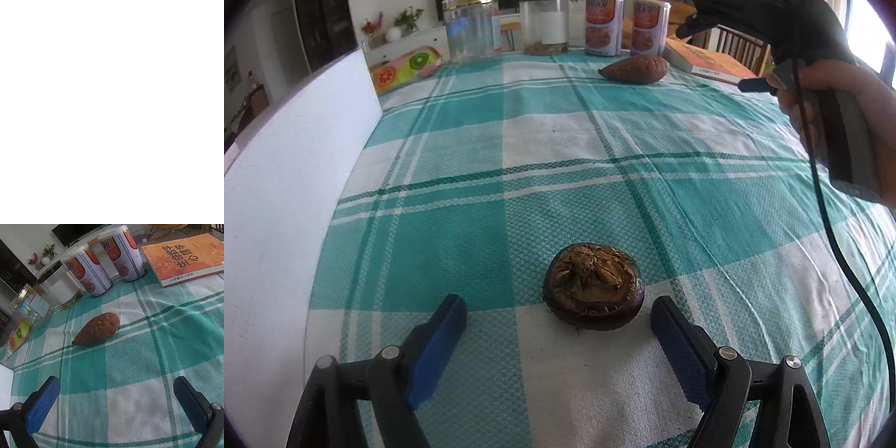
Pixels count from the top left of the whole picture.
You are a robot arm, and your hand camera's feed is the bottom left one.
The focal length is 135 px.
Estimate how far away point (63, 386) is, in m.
0.211
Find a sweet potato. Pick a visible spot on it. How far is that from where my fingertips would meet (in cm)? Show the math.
Where the fingertips would meet: pixel (117, 375), depth ≈ 12.9 cm
Sweet potato: pixel (97, 328), depth ≈ 19.5 cm
Forward = object depth - fingertip depth = 19.5 - 12.9 = 6.6 cm
Right of the fingertips ≈ -2.8 cm
Down from the fingertips ≈ -5.1 cm
Straight-line distance = √(forward² + right² + down²) = √(6.6² + (-2.8)² + (-5.1)²) = 8.8 cm
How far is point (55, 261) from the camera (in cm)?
217.8
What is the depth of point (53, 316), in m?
0.363
